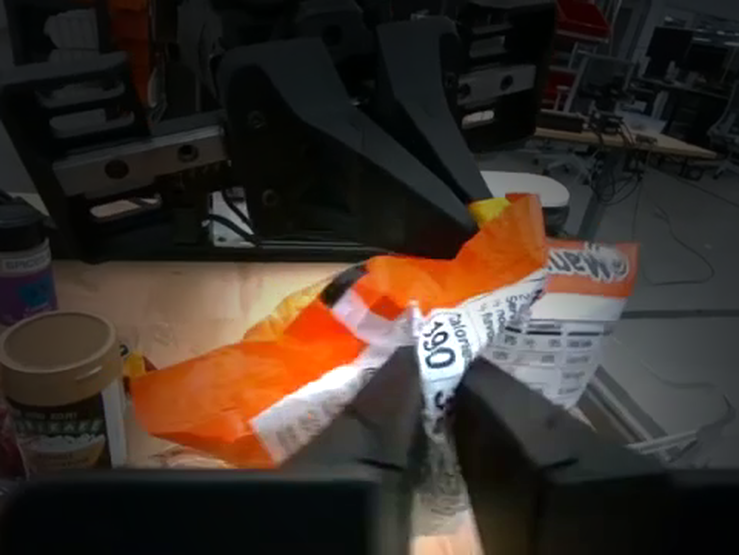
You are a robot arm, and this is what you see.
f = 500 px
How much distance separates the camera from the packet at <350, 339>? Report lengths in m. approximately 0.11 m
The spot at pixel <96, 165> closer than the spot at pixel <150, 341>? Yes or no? yes
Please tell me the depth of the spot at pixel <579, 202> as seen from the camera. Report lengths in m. approximately 3.44 m
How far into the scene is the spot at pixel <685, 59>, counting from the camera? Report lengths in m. approximately 4.86 m
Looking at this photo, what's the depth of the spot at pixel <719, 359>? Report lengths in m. approximately 2.20 m
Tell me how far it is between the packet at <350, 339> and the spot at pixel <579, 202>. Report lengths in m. approximately 3.68 m
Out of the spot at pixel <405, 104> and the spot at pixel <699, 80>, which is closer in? the spot at pixel <405, 104>
